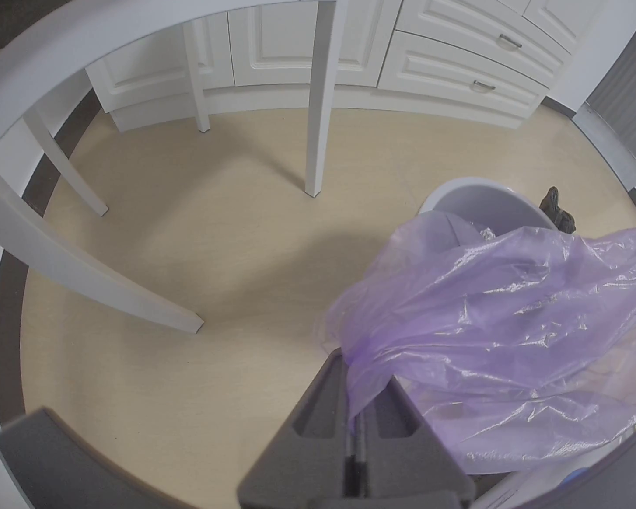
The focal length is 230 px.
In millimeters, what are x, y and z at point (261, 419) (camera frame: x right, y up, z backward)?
(-90, -245, -299)

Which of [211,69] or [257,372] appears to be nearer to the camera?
[257,372]

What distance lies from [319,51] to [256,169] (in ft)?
1.032

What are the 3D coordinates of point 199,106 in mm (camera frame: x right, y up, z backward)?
(-305, 351, -467)

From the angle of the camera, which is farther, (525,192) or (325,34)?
(525,192)

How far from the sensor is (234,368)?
32.9 centimetres

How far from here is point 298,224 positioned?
1.434 ft

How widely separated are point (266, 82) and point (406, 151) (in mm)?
425

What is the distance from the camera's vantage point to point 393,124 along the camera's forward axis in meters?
0.607

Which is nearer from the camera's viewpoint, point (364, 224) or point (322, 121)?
point (322, 121)

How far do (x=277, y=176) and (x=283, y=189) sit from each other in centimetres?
3.9

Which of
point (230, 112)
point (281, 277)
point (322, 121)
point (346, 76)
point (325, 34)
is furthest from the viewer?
point (230, 112)

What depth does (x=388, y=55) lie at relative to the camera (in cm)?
45.0

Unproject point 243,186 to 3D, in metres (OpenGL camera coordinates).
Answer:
(-0.162, 0.141, -0.468)

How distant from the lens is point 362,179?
0.497m

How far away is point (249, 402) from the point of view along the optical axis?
309mm

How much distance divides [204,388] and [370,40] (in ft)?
2.643

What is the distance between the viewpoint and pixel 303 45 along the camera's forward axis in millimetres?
421

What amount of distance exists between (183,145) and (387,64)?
0.587 meters

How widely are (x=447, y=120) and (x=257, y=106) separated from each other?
0.657 meters

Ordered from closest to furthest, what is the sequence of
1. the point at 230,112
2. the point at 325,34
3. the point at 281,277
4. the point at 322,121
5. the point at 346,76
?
the point at 325,34 < the point at 322,121 < the point at 281,277 < the point at 346,76 < the point at 230,112

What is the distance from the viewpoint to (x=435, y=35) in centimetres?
38.3

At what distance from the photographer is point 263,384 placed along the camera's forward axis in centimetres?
32.3
